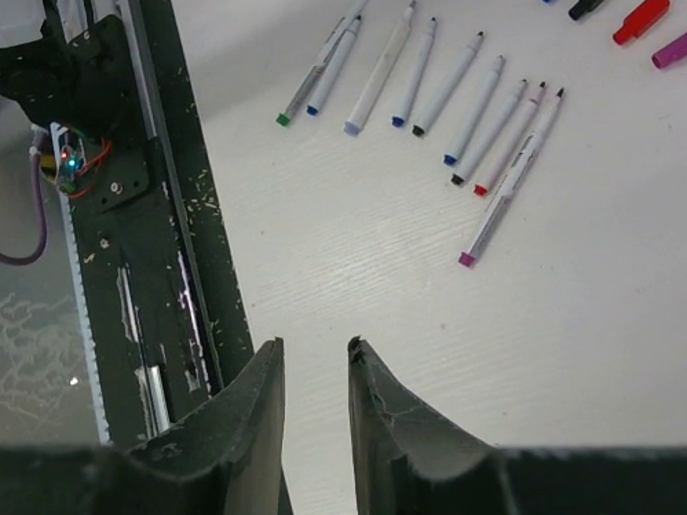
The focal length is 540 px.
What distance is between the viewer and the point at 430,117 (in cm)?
40.1

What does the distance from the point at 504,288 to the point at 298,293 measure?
155 millimetres

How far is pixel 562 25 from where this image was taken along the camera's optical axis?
0.382 metres

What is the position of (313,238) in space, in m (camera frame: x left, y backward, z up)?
(0.024, -0.426, 0.014)

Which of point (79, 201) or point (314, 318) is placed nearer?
point (314, 318)

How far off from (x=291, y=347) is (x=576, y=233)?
0.721ft

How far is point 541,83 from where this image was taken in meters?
0.376

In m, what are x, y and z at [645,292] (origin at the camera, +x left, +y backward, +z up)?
(-0.186, -0.335, -0.022)

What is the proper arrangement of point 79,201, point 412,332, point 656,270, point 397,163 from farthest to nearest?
point 79,201 → point 397,163 → point 412,332 → point 656,270

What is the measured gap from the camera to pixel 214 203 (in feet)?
1.567

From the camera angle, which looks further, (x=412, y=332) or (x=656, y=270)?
(x=412, y=332)

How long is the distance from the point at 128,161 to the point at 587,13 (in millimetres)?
391

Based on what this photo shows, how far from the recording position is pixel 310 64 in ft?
1.485

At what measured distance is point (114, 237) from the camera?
1.622 ft

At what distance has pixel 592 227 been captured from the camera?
1.157 ft

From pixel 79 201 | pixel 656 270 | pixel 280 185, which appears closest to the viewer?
pixel 656 270

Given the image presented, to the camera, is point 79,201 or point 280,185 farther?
point 79,201

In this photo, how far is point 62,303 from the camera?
509mm

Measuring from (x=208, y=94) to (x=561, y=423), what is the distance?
15.44 inches

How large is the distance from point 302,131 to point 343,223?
8.8 centimetres

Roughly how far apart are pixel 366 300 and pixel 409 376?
63 millimetres

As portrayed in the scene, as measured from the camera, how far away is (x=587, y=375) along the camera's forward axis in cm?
33.9

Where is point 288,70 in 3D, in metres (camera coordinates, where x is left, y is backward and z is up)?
(0.047, -0.460, 0.157)
